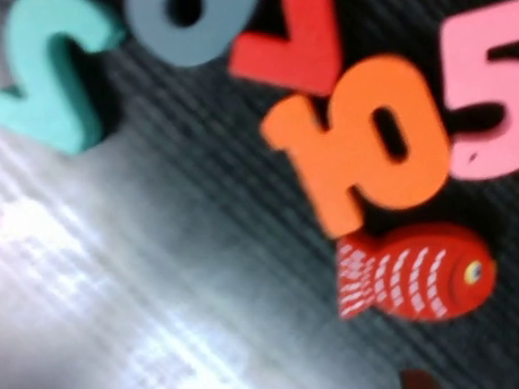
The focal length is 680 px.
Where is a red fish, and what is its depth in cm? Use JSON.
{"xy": [414, 272], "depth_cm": 17.1}
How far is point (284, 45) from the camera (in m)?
0.160
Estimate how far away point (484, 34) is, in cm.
15.2
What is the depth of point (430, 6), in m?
0.163
